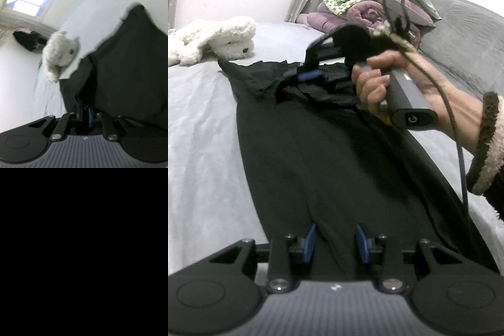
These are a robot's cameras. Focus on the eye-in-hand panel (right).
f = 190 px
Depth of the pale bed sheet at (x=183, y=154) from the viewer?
Around 161 millimeters.

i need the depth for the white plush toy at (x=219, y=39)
Around 320 millimeters.

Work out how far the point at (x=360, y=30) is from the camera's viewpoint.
Around 189 millimeters.

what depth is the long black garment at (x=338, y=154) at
Around 232 millimeters.

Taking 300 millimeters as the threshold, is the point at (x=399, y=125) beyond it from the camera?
Nope.

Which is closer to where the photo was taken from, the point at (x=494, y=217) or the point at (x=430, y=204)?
The point at (x=430, y=204).

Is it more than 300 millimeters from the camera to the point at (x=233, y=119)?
Nope.

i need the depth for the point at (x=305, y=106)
Around 285 millimeters.

